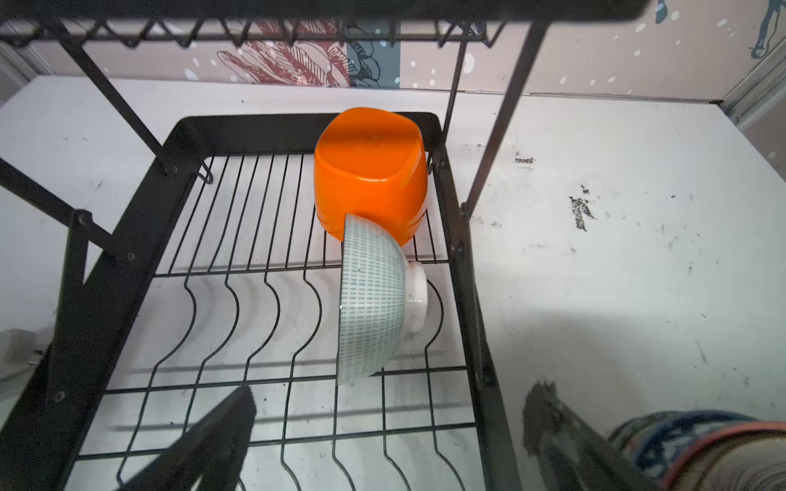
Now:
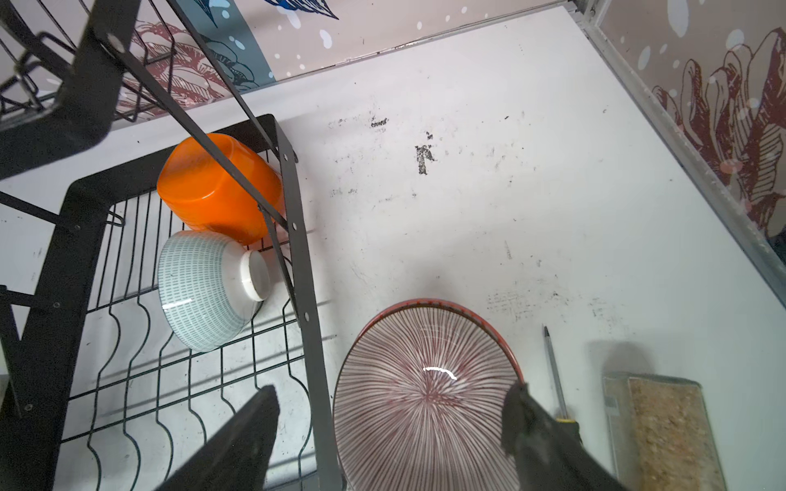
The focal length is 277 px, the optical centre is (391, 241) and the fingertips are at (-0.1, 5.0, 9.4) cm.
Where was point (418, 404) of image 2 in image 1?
out of view
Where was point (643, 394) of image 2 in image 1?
out of view
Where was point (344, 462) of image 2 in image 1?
out of view
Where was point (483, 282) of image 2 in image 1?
[676, 386]
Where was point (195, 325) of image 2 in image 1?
[366, 343]
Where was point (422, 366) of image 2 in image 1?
out of view
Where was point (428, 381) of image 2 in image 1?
out of view
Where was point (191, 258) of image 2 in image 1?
[381, 254]
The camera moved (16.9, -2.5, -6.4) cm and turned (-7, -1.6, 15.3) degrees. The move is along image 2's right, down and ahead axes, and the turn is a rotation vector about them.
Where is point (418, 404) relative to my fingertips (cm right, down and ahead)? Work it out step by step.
Match in image 1: out of view, so can't triangulate
Estimated depth ~ 18.2 cm
Right of the camera ~ 1.8 cm
Down from the camera ~ 10.1 cm
Offset = (right, down, depth) - fingertips = (1.8, 10.1, 18.2) - (-0.1, 5.0, 9.4) = (1.9, 5.1, 8.8) cm
Between the fingers? no
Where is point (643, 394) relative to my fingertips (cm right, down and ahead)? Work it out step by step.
Match in image 1: out of view, so can't triangulate
Estimated depth ~ 20.7 cm
Right of the camera ~ 18.9 cm
Down from the camera ~ 10.8 cm
Offset = (right, down, depth) - fingertips = (18.9, 10.8, 20.7) - (-0.1, 5.0, 9.4) = (19.0, 5.8, 11.3) cm
Between the fingers? no
